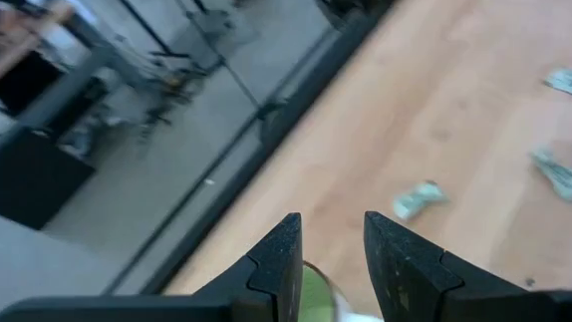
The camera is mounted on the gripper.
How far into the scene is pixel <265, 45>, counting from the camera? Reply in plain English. That's 8.2 feet.
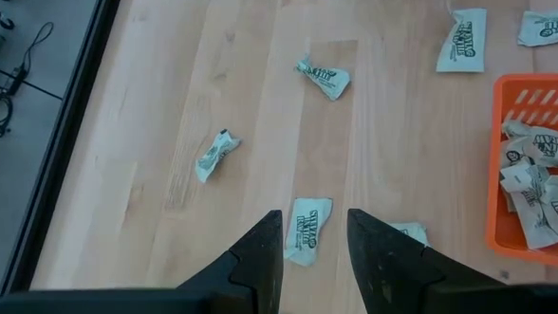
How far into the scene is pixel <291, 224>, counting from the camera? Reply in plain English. That's 0.9 feet.
